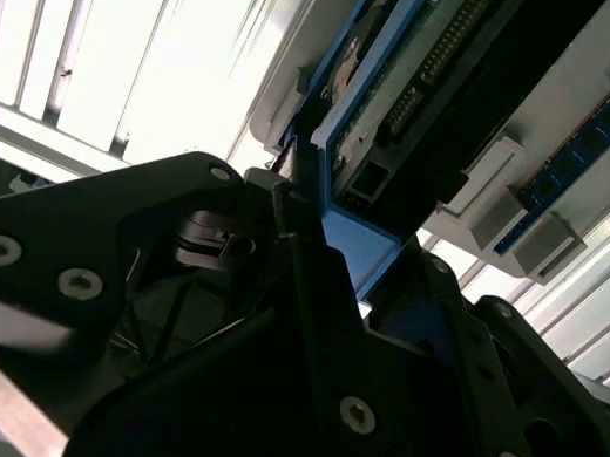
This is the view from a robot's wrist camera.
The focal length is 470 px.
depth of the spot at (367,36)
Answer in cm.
16.9 centimetres
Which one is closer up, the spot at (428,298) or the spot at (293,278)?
The spot at (293,278)
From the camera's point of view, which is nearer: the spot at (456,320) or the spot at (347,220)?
The spot at (456,320)
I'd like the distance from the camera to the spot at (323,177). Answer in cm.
13.5 centimetres
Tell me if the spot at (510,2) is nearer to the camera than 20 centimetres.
Yes
